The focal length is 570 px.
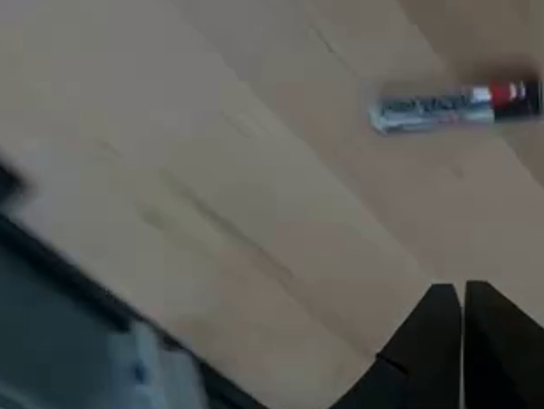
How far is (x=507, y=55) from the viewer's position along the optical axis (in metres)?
0.129

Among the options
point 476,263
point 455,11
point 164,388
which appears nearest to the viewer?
point 455,11

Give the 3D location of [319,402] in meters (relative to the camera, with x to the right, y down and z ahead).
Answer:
(0.020, 0.079, 0.231)

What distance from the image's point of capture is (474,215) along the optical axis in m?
0.158

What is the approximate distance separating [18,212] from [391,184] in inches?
4.97

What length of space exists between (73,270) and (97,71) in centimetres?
8.4

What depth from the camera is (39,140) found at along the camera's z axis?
190mm

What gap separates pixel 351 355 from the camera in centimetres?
20.8

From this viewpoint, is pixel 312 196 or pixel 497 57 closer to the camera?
pixel 497 57

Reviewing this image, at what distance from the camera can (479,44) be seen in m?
0.130

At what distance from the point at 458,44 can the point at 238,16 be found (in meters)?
0.055

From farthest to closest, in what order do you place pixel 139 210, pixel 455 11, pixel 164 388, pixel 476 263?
pixel 164 388
pixel 139 210
pixel 476 263
pixel 455 11

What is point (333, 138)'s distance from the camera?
158 millimetres

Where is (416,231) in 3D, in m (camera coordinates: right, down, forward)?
(0.043, 0.008, 0.168)

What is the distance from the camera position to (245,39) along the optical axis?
149 millimetres

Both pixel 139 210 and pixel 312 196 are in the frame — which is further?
pixel 139 210

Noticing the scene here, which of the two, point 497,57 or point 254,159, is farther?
point 254,159

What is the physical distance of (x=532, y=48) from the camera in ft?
0.415

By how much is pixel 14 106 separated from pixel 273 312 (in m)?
0.102

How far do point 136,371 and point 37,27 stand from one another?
12.8 centimetres

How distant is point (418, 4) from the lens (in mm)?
130

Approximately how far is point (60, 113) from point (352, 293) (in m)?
0.104

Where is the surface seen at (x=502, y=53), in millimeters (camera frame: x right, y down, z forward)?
(55, -36, 130)
